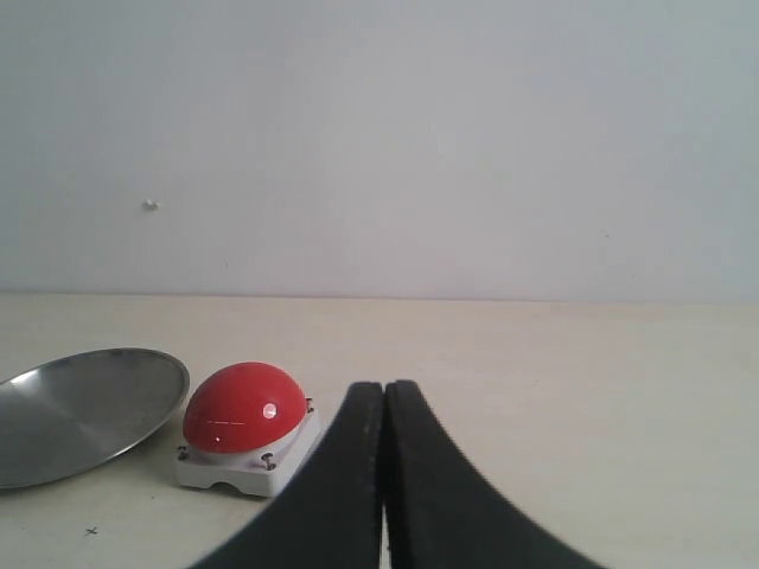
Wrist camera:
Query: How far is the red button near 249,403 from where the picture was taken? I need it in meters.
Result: Around 0.423 m
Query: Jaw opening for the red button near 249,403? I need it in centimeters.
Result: Around 8.7 cm
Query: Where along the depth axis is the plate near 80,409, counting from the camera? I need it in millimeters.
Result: Around 538 mm
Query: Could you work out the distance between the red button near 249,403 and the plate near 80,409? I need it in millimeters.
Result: Around 215 mm
